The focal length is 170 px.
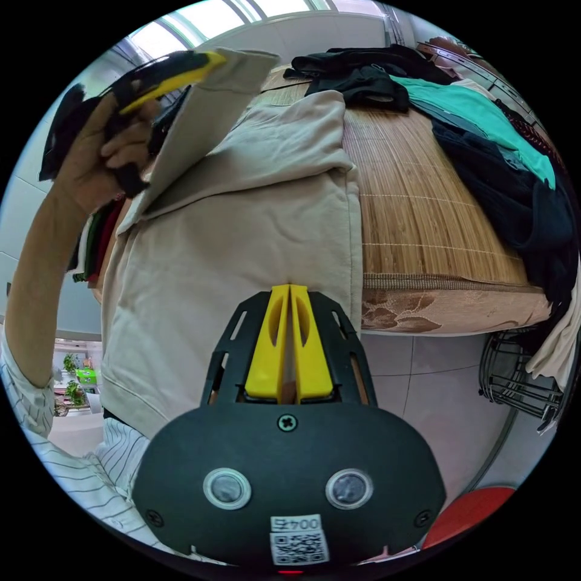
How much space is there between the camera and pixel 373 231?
0.169 metres

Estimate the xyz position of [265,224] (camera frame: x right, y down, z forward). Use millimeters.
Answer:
(-32, -86, 194)

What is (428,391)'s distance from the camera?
0.535 meters

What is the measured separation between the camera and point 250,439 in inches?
1.57

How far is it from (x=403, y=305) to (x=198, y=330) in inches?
9.92

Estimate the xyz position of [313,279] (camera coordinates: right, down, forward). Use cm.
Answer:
(2.1, -1.5, 16.4)

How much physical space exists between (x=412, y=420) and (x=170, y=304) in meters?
0.977

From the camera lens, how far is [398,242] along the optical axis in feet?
0.519

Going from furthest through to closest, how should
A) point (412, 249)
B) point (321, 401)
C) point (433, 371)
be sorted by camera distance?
point (433, 371) → point (412, 249) → point (321, 401)

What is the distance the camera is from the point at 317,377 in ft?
0.213

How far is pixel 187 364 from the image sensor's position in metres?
0.186

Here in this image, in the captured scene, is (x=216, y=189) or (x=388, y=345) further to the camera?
(x=388, y=345)

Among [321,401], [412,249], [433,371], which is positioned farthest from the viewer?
[433,371]

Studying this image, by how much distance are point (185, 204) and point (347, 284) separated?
0.989 ft

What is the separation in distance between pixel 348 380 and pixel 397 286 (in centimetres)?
13.1

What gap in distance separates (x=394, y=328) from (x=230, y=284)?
0.242 meters

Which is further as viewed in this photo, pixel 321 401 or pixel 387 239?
pixel 387 239

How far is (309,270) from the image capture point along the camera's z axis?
168mm

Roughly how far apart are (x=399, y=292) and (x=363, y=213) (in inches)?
3.96

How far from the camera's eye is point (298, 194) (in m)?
0.192

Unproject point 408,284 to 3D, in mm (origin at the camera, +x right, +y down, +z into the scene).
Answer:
(119, -10, 148)

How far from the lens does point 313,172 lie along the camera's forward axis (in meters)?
0.180

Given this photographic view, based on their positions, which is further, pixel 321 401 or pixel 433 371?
pixel 433 371
